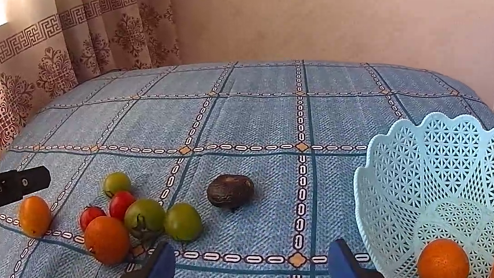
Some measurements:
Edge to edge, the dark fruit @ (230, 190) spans 3.8cm.
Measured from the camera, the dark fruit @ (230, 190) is 21.9cm away.
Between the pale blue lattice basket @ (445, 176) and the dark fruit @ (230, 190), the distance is 19.8cm.
